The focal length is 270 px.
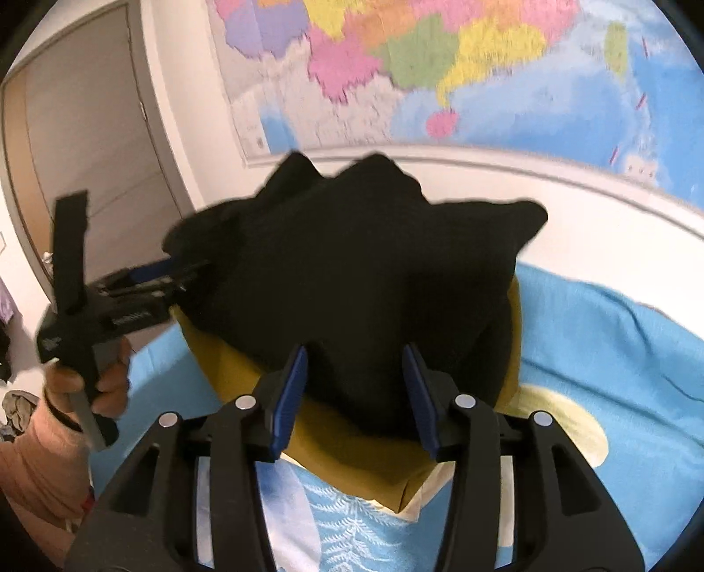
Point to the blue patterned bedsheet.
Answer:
[593, 330]

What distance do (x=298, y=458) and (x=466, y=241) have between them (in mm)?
155

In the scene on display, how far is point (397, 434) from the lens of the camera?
111mm

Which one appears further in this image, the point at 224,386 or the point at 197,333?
the point at 197,333

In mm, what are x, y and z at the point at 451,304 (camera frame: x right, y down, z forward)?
(44, 9, 120)

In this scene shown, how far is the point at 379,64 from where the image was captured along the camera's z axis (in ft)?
0.687

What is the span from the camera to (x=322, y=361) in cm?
12.4

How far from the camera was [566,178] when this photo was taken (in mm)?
159

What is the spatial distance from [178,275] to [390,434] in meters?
0.178

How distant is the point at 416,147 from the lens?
25.1 centimetres

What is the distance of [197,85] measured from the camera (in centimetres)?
52.3

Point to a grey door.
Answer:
(88, 131)

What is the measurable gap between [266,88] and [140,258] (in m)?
1.105

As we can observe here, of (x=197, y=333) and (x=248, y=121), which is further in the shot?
(x=248, y=121)

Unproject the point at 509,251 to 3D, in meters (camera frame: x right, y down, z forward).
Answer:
(0.088, -0.019, 0.137)

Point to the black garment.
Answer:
(352, 263)

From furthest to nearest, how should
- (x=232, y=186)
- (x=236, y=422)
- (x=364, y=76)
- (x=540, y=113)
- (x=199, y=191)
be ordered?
(x=199, y=191)
(x=232, y=186)
(x=364, y=76)
(x=540, y=113)
(x=236, y=422)

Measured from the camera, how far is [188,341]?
0.210m

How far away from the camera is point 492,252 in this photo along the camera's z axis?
0.134 metres

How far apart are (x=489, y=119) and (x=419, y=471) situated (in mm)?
256
